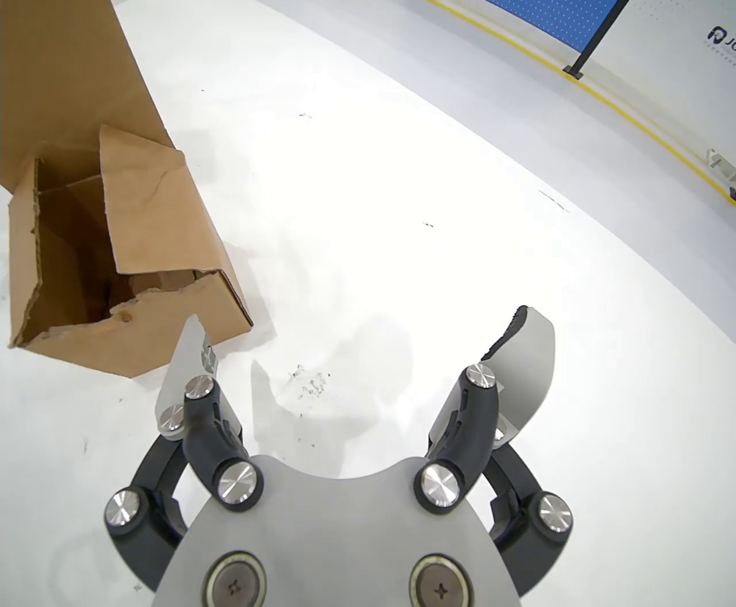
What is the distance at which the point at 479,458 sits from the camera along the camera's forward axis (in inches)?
2.44

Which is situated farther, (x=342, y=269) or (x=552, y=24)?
(x=552, y=24)

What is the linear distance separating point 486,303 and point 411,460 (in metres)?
0.186

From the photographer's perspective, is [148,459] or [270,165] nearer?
[148,459]

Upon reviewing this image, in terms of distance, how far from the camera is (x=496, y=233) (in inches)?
9.78

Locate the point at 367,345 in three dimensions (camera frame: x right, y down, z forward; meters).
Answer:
(0.014, 0.033, 0.197)

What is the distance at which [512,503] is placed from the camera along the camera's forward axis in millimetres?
72

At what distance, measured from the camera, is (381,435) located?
6.88 inches

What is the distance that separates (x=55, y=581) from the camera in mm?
129

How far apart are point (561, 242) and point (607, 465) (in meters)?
0.188

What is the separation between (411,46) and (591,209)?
145.1 cm

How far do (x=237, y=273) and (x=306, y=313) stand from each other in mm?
61

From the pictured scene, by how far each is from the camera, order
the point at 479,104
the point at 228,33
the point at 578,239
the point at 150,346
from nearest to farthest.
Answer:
the point at 150,346, the point at 578,239, the point at 228,33, the point at 479,104

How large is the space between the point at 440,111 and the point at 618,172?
1.878 meters

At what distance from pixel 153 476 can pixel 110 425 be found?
0.422ft

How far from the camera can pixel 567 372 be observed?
202 millimetres

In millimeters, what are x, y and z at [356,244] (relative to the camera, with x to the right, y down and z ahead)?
(7, -45, 229)

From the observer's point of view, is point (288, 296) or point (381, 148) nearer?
point (288, 296)

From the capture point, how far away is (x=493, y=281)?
22.8 centimetres

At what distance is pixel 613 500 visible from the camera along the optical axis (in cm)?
16.9

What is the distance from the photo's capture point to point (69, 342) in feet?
0.387

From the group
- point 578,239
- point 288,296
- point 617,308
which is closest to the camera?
point 288,296

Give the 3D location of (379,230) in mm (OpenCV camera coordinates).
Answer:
(27, -59, 236)
